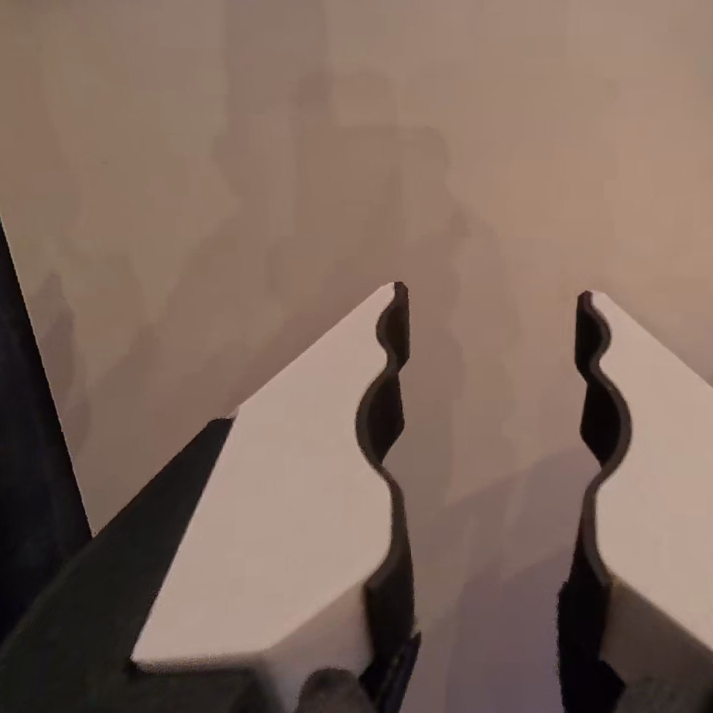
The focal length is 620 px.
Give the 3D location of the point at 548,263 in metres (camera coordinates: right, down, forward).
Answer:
(0.090, -0.043, 0.271)

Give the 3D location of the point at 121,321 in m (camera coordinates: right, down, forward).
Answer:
(-0.097, -0.016, 0.308)

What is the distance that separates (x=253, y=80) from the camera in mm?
333

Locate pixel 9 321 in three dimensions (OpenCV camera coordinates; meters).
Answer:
(-0.148, -0.017, 0.324)

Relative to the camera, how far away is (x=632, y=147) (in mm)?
278

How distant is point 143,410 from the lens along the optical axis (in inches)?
11.54

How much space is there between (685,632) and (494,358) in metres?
0.21

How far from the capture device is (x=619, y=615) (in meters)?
0.07

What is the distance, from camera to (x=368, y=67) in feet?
1.06

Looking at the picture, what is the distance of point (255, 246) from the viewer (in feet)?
1.00

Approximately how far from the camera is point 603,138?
282 mm

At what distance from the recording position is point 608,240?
0.27m

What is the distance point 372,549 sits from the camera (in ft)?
0.25
